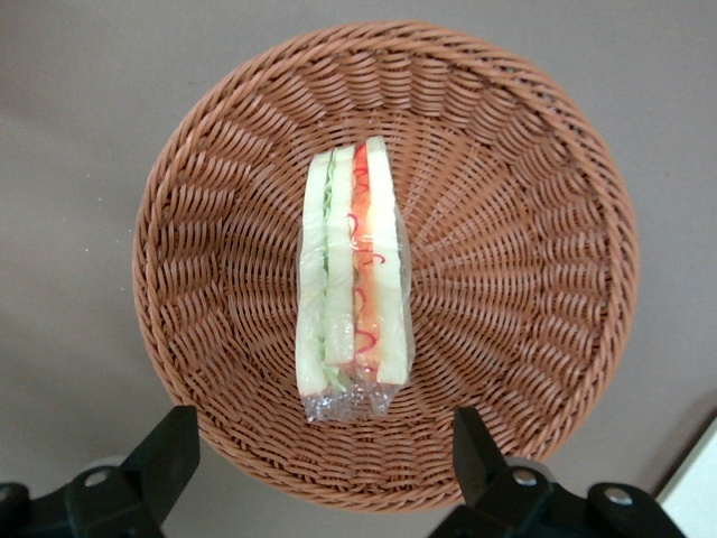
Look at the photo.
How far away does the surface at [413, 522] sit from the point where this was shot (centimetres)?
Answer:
I'd say 34.7 cm.
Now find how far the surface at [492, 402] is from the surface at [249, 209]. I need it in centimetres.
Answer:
21.1 cm
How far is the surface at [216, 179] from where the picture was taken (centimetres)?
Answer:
26.9 cm or so.
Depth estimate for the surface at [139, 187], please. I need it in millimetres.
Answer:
Roughly 300 mm from the viewpoint.
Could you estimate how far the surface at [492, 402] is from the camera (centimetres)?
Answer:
29.9 cm or so.
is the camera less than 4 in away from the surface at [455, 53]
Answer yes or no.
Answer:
no
